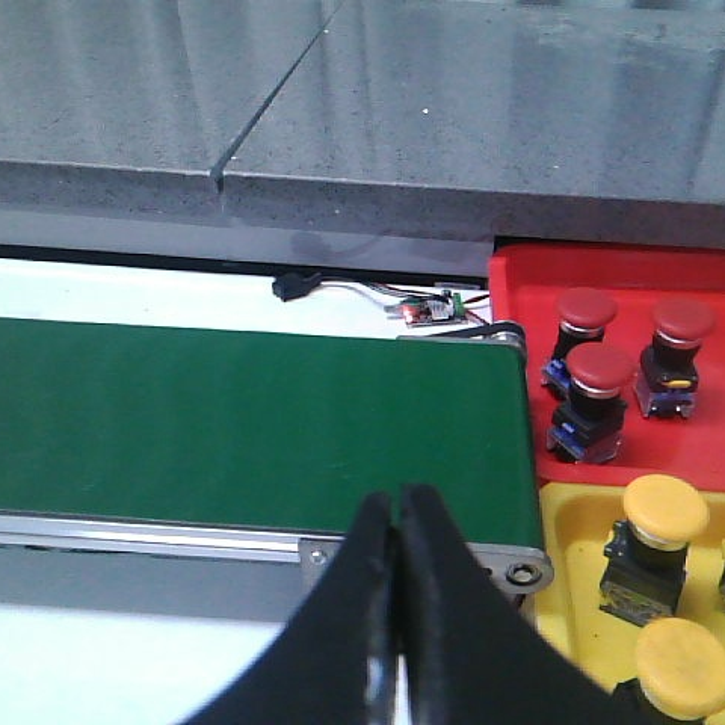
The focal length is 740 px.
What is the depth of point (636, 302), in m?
0.595
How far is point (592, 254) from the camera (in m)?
0.592
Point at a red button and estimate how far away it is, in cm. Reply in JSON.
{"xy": [588, 308], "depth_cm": 46.3}
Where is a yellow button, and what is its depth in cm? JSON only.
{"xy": [686, 668], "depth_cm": 28.0}
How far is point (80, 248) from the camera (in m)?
0.654
